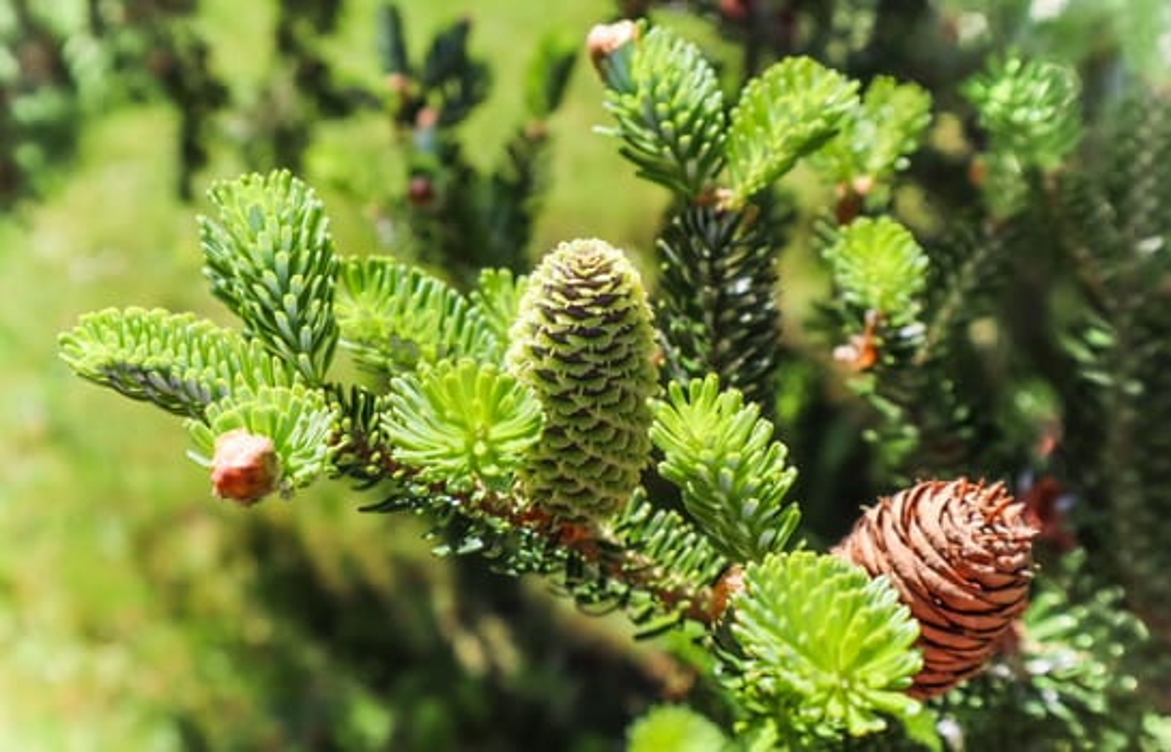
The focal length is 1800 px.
Width across the spruce sprig at <168, 357>, please. (in m) Answer in a sentence. That'd be about 0.021 m.
how big is the spruce sprig at <168, 357> lengthwise
(in m) Tell me briefly. around 0.054 m
Is the brown pine cone at <950, 570> more than 0.02 m in width? True or false? true
Measure longest side of the young fir cone at <585, 379>. (in m) Answer in a sentence. That's around 0.065 m.
How wide must the gripper open to fit around the young fir cone at <585, 379>, in m? Answer in a sentence. I'd put it at 0.031 m.
I'd like to know the width of the reddish bud at <243, 467>. (in m) Tell me briefly. Approximately 0.014 m.
Tell me the distance from the viewpoint to the reddish bud at <243, 467>. (in m) Answer in a sentence. The depth is 0.374 m.
